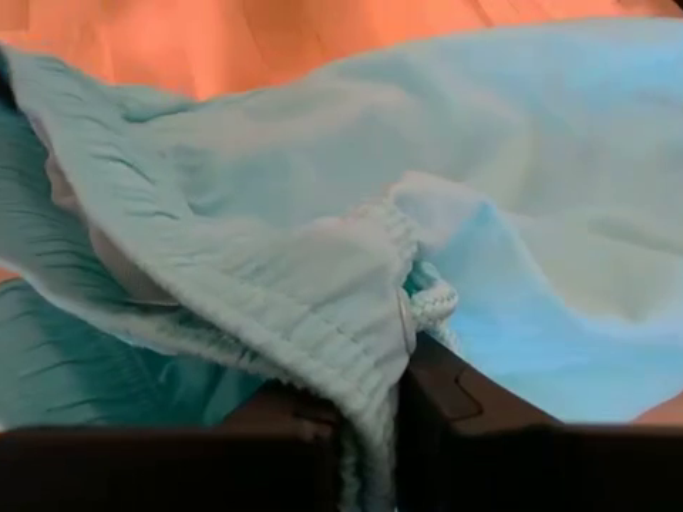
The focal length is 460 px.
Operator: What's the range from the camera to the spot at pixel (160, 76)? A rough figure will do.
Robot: Maybe 286 mm.
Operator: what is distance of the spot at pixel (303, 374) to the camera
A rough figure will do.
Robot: It's roughly 69 mm from the lens.
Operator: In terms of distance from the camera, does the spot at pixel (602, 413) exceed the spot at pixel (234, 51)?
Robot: nope
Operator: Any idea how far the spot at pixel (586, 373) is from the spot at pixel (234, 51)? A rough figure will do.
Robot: I get 282 mm.
